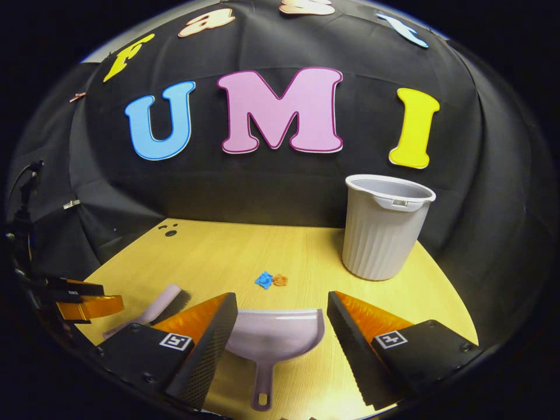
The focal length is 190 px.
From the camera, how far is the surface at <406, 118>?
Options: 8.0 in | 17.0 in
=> 17.0 in
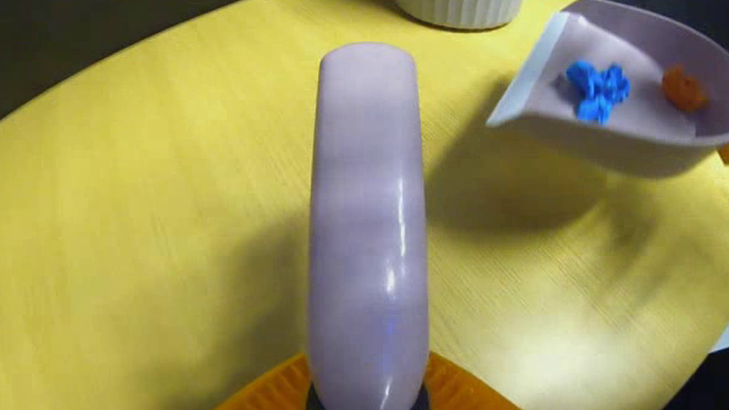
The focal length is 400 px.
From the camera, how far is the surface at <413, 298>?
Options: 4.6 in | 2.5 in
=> 4.6 in
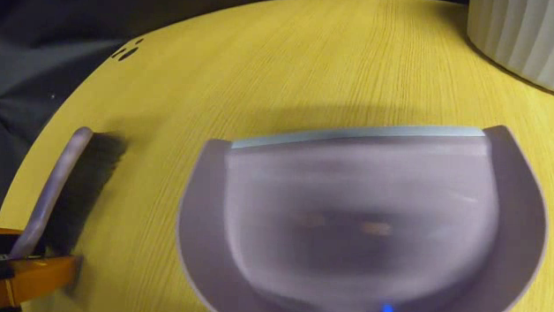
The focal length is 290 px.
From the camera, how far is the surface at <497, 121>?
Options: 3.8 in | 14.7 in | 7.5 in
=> 7.5 in
